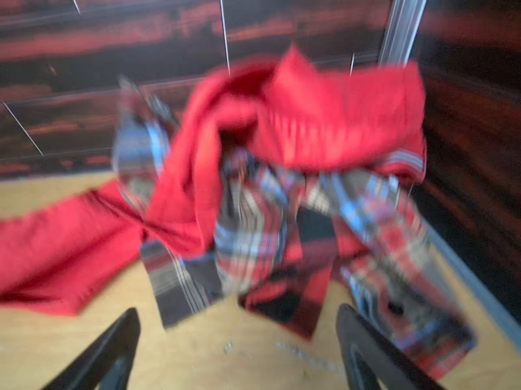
Operator: Does the grey-blue-red plaid shirt at pixel (251, 229) appear on the left or right relative to the tool tip?
Robot: Right, judging by the image.
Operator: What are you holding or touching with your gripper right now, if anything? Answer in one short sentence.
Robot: My gripper doesn't appear to be holding anything.
Operator: how far to strafe and how far to raise or lower to aim at the plain red garment at pixel (339, 114)
Robot: 107 mm right and 54 mm up in the gripper's frame.
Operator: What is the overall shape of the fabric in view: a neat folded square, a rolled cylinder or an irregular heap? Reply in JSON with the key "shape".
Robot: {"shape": "irregular heap"}
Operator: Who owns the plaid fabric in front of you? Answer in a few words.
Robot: Can't tell from the photo.
Operator: How far would my fingertips travel in a straight line to get to the cloth at pixel (292, 296)?
Robot: 154 mm, roughly.
Operator: How far away from the viewer does the plain red garment at pixel (339, 114) sit?
Robot: It's about 211 mm away.
